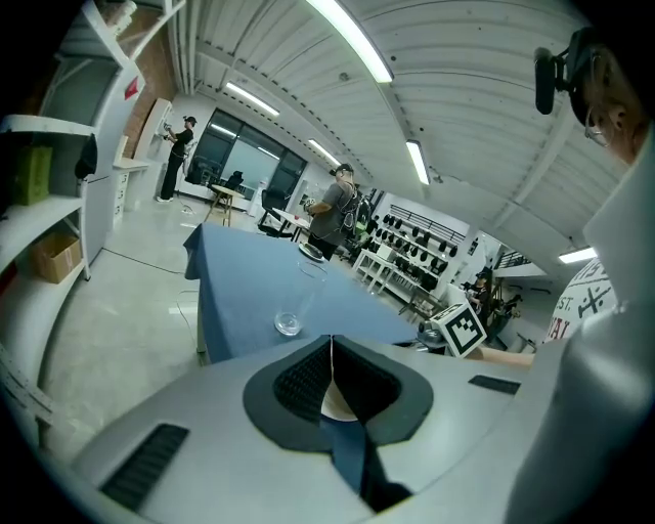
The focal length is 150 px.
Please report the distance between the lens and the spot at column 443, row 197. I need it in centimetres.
320.3
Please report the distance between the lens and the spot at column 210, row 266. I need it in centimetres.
32.8
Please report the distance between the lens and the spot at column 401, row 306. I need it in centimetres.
324.4
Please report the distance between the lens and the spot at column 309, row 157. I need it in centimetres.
456.0
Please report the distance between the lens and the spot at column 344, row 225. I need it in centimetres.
158.7
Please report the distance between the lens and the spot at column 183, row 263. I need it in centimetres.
126.6
